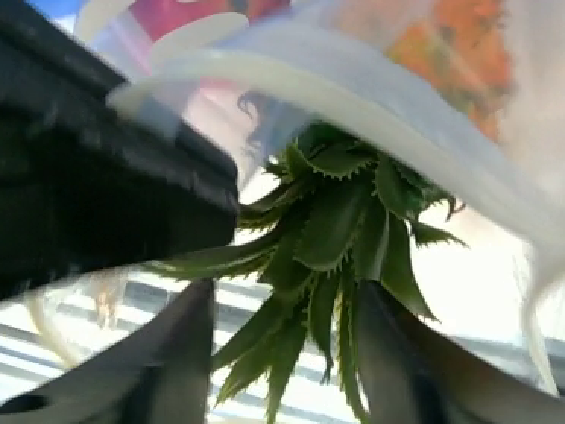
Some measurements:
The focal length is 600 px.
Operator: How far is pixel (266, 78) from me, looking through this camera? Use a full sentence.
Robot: Along the camera's viewing axis, pixel (266, 78) is 3.2 inches out.
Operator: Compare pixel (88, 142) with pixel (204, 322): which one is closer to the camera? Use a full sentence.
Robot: Of pixel (88, 142) and pixel (204, 322), nearest the camera position is pixel (88, 142).
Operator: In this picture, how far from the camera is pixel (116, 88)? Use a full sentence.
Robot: Seen from the camera, pixel (116, 88) lies at a depth of 3.2 inches.
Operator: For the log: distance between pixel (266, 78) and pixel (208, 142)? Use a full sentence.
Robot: The 3D distance between pixel (266, 78) and pixel (208, 142) comes to 0.7 inches.
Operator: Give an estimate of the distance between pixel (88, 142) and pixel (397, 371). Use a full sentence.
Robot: The straight-line distance between pixel (88, 142) and pixel (397, 371) is 2.2 inches.
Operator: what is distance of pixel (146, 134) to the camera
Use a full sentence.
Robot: The estimated depth of pixel (146, 134) from the camera is 3.3 inches.
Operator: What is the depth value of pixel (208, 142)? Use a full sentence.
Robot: Looking through the camera, pixel (208, 142) is about 3.8 inches away.
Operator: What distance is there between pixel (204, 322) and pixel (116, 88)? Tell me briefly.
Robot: Straight-line distance, pixel (204, 322) to pixel (116, 88): 2.1 inches.
